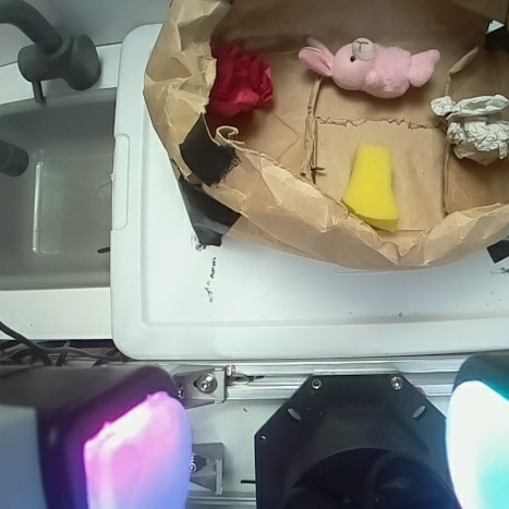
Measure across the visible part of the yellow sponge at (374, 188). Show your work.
Real span ≈ 3.4 cm
Edges: (346, 188), (392, 188)
Apparent span = 392 - 346 = 46 px
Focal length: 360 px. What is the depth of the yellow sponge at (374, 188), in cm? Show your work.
Depth = focal length × real span / apparent span = 360 × 3.4 / 46 = 26.6 cm
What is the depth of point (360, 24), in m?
0.290
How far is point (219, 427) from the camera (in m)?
0.293
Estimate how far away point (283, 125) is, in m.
0.294
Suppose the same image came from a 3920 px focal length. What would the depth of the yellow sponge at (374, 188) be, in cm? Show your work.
Depth = focal length × real span / apparent span = 3920 × 3.4 / 46 = 289.7 cm
